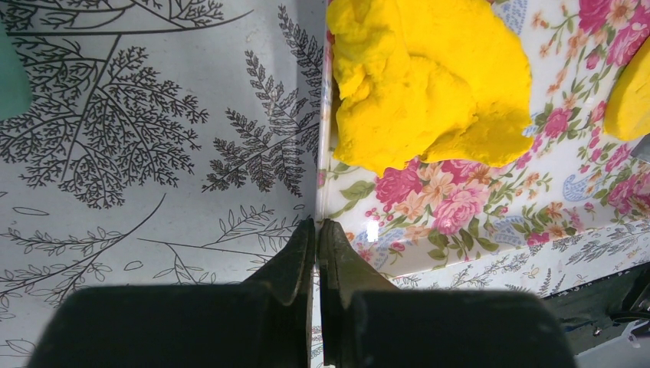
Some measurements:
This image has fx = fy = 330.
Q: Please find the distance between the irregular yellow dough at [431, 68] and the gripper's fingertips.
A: 8.0 cm
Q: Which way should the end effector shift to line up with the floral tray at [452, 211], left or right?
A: right
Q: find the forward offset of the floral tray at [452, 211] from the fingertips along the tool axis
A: 2.4 cm
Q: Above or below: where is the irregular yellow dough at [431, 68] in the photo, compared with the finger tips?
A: above
